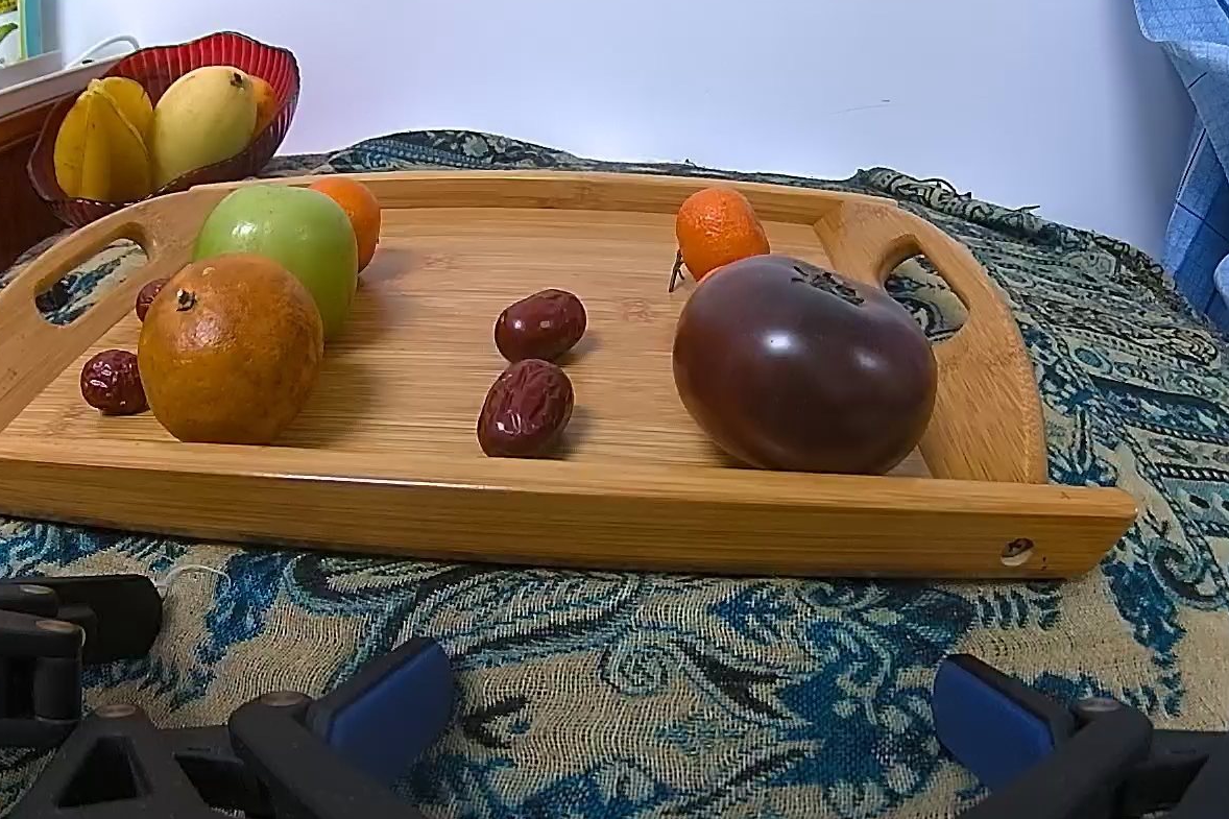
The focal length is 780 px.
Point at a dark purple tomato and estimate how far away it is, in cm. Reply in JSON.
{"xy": [804, 367], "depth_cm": 16.9}
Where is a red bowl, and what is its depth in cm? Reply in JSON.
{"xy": [278, 65], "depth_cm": 48.2}
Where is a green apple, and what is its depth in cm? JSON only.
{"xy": [288, 237], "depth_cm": 20.7}
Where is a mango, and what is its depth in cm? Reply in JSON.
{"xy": [205, 117], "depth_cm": 39.3}
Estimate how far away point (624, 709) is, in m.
0.151
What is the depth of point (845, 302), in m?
0.176
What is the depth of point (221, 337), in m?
0.163
